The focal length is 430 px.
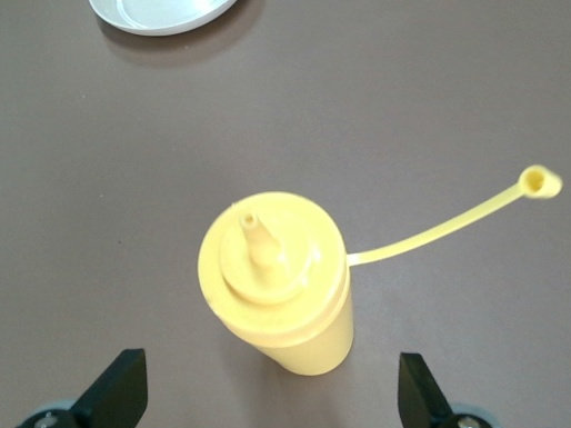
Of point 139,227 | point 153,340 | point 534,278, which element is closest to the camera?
point 534,278

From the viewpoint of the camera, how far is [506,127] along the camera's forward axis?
36.0cm

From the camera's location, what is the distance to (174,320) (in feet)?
1.116

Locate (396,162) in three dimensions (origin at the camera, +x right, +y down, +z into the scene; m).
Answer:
(0.095, -0.044, 0.364)

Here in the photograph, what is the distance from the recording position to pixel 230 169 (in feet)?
1.277

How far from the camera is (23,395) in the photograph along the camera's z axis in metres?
0.336

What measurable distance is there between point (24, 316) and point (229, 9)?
369mm

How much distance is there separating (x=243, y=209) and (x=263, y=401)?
18.5cm

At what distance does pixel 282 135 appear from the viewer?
0.396 m

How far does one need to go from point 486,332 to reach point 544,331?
39mm

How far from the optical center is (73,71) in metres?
0.480

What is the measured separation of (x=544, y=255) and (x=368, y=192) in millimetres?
141

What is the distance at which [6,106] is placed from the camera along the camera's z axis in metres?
0.474

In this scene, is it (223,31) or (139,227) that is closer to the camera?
(139,227)

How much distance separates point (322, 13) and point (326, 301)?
0.384 meters

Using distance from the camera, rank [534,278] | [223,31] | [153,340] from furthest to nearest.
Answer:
[223,31] → [153,340] → [534,278]

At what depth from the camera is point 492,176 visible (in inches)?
13.53

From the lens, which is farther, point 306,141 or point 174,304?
point 306,141

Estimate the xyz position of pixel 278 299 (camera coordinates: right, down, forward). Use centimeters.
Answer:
(-0.3, 3.1, 15.8)

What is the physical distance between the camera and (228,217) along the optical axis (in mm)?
178

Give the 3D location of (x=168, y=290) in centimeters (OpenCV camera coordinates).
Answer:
(-9.4, 6.2, 35.1)

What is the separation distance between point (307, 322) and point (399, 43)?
0.348m

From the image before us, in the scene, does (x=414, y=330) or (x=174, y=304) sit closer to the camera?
(x=414, y=330)
